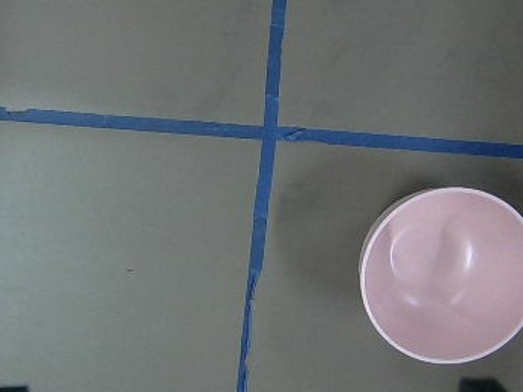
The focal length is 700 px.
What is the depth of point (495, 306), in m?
0.495
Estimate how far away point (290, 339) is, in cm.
52.1
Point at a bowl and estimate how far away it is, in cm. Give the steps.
Pixel: (451, 257)
Edge pixels: (450, 187), (450, 362)
Size in pixels = 362 - 187 = 175 px
True size ≈ 12.2 cm
Depth = focal length * true size / size in pixels = 700 * 12.2 / 175 = 48.8 cm
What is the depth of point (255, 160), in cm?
50.3
